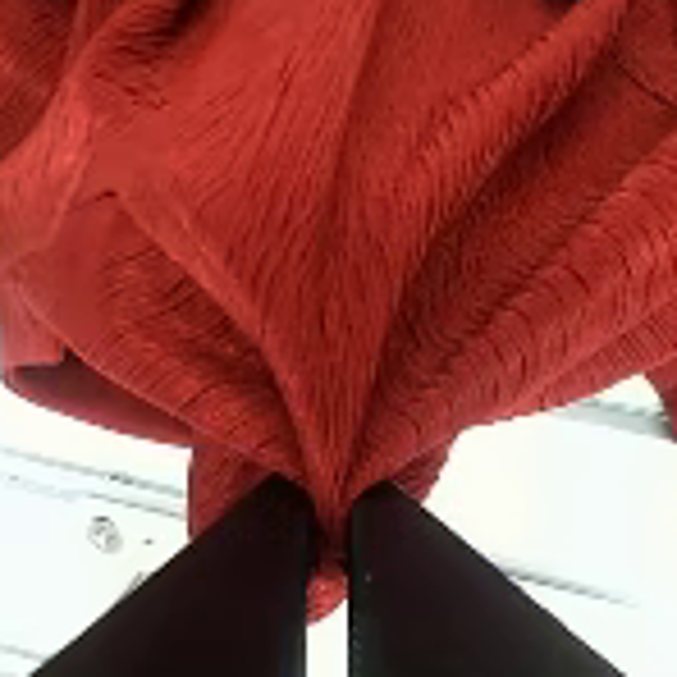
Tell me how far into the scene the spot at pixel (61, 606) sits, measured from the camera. ~56.3 centimeters
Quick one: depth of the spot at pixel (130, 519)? ~51.7 centimeters
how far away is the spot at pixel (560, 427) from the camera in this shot ~42.6 centimeters
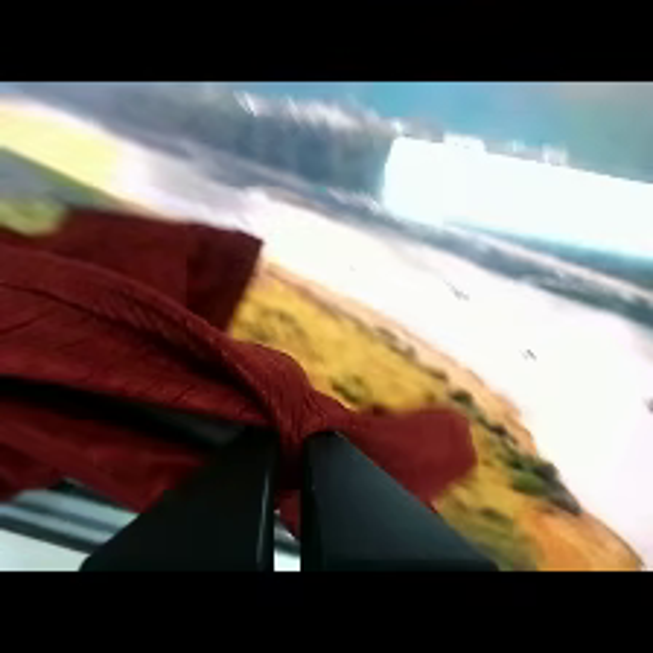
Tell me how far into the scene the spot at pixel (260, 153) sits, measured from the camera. ~59.7 centimeters
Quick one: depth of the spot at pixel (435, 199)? ~57.0 centimeters
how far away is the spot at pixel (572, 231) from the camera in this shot ~55.3 centimeters
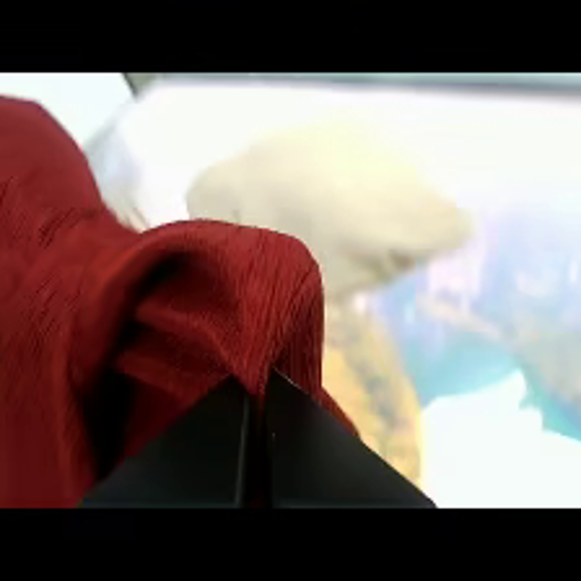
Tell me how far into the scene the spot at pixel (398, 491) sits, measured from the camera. ~14.8 centimeters
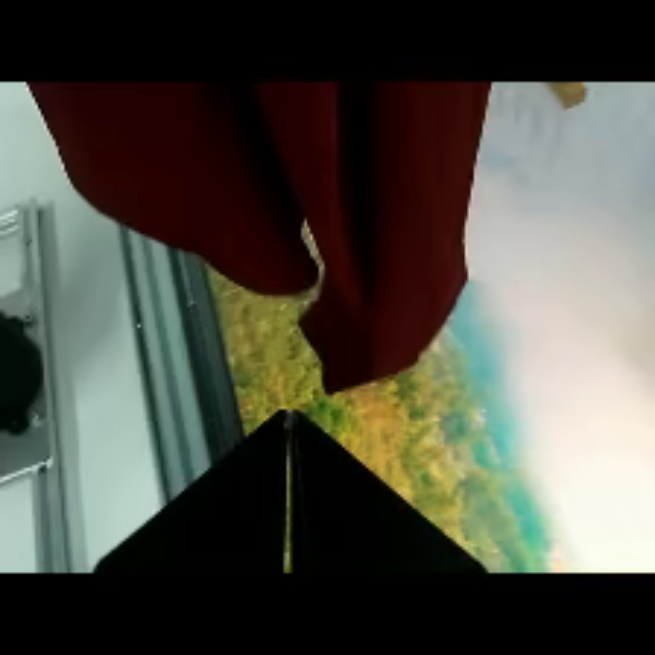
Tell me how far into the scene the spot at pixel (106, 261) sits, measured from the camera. ~67.6 centimeters
